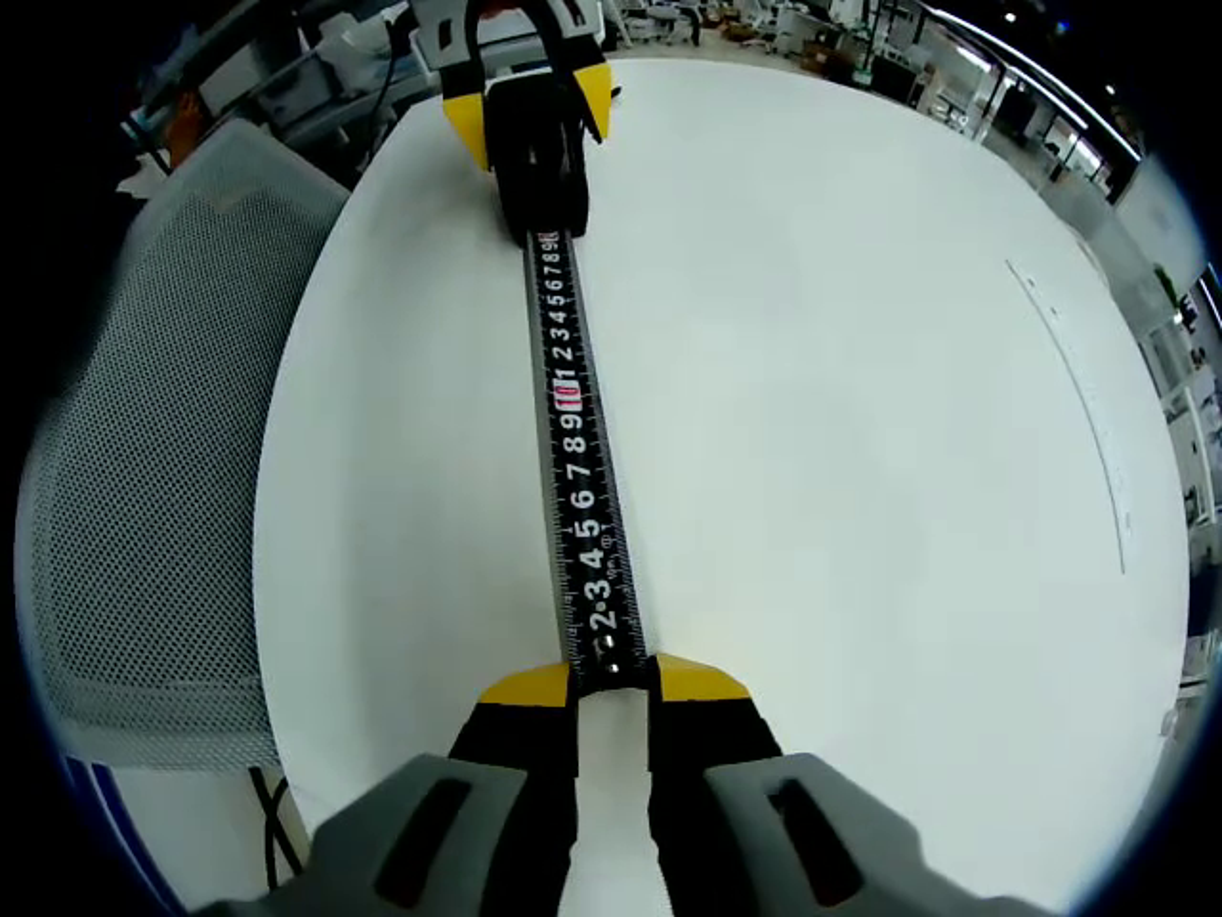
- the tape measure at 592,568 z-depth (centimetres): 12.4
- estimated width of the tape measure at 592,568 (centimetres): 2.3
